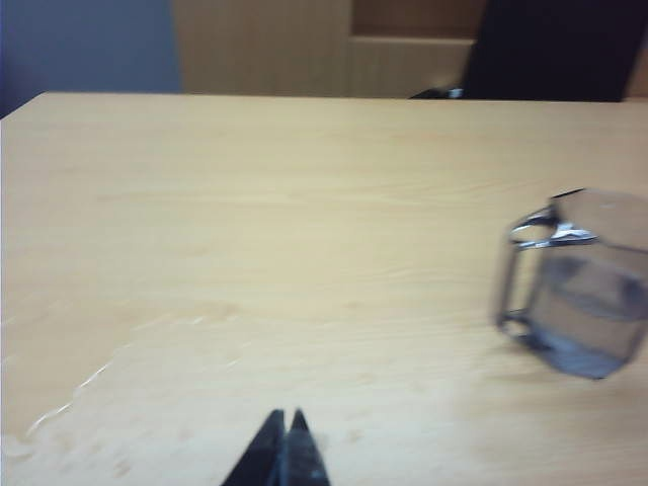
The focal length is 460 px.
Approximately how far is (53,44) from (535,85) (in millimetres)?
1634

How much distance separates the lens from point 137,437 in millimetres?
246

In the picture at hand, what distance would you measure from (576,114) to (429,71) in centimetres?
72.1

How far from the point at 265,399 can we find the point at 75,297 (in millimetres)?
173

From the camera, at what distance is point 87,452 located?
23.7cm

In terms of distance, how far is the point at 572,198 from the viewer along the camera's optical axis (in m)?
0.294

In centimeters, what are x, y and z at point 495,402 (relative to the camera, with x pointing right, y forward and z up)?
(9.8, 27.7, -9.5)

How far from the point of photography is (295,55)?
1417 millimetres

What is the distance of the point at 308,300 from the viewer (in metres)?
0.350

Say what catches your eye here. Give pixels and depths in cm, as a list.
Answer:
- mug (582, 294): 26.4 cm

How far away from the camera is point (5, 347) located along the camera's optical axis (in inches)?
11.59

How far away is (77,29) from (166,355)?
5.805 ft

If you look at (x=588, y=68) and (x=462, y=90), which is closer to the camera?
(x=588, y=68)

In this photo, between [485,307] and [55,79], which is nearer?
[485,307]

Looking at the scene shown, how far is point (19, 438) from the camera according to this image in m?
0.241

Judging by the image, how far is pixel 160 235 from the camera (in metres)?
0.418

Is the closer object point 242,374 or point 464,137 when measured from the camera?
point 242,374

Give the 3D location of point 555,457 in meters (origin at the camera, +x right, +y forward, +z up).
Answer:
(0.120, 0.248, -0.114)
